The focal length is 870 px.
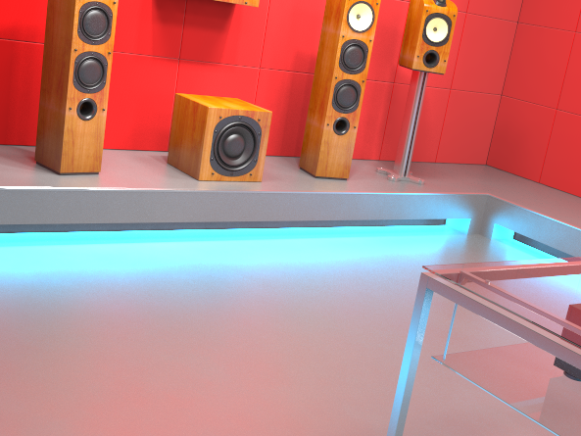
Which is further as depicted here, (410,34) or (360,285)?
(410,34)

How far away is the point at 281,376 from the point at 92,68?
5.72ft

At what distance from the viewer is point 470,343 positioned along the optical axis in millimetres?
3363

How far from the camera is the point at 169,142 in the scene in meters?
4.44

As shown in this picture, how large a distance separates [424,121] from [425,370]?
2965 mm

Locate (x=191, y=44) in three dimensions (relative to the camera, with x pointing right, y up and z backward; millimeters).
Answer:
(-521, 915, -4644)

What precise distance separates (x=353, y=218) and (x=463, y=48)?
70.7 inches

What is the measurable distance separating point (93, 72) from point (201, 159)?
2.16 feet

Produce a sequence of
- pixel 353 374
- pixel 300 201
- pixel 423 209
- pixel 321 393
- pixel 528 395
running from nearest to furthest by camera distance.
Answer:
pixel 528 395 < pixel 321 393 < pixel 353 374 < pixel 300 201 < pixel 423 209

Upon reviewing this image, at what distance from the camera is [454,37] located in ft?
18.5

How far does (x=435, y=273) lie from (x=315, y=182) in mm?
2859

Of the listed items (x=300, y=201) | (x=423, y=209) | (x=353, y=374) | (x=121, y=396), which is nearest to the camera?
(x=121, y=396)

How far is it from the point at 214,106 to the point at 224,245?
0.66 metres

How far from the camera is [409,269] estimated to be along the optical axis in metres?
4.20

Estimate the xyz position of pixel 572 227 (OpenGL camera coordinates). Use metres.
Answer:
(1.51, -0.05, -4.60)

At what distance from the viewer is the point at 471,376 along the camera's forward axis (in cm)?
181

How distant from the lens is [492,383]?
1.79 m

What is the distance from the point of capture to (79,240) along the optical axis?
3.83 metres

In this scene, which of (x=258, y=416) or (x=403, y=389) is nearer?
(x=403, y=389)

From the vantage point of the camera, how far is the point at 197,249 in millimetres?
3979

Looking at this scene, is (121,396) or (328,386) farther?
(328,386)

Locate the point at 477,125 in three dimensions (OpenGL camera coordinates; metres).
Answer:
(1.30, 0.64, -6.01)

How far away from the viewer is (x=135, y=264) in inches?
144
